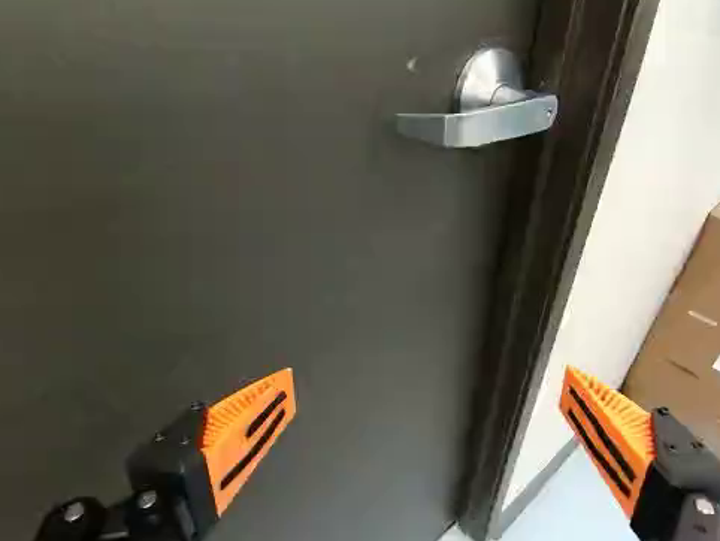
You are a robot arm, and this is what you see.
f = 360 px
Which is further into the scene, the dark door at column 197, row 221 or pixel column 14, row 235? The dark door at column 197, row 221
distance camera pixel column 684, row 298 Approx. 0.801 meters
Of pixel column 184, row 513 and pixel column 359, row 529, which has the smaller depth? Pixel column 184, row 513
Check if pixel column 678, row 148 is closer to camera than pixel column 154, row 471. No
Give me the depth of pixel column 61, row 363. Approx. 0.265 meters
